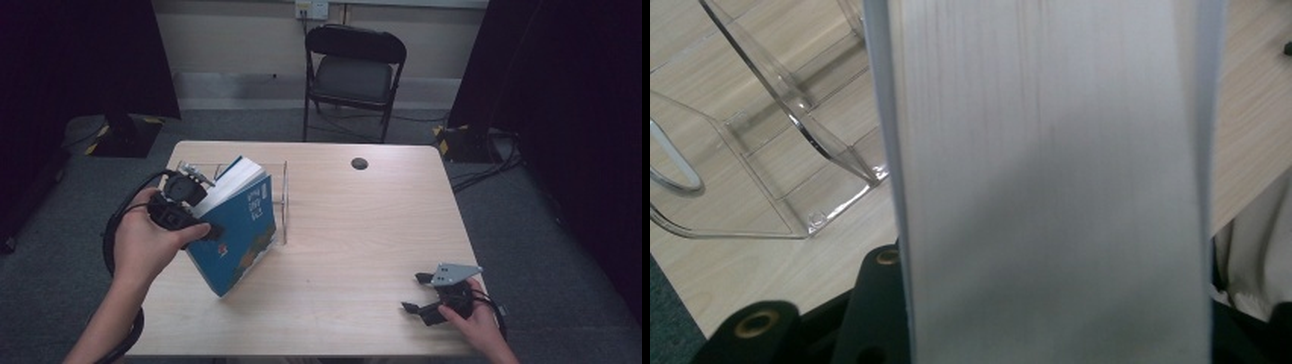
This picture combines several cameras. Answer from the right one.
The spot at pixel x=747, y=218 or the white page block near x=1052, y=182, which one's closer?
The white page block near x=1052, y=182
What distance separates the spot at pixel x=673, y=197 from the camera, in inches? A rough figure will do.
7in
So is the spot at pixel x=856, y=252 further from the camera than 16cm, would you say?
Yep
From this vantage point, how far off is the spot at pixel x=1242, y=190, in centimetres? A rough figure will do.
32cm
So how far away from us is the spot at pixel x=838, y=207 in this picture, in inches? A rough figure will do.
12in
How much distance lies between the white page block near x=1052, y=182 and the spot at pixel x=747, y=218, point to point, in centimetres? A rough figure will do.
33cm
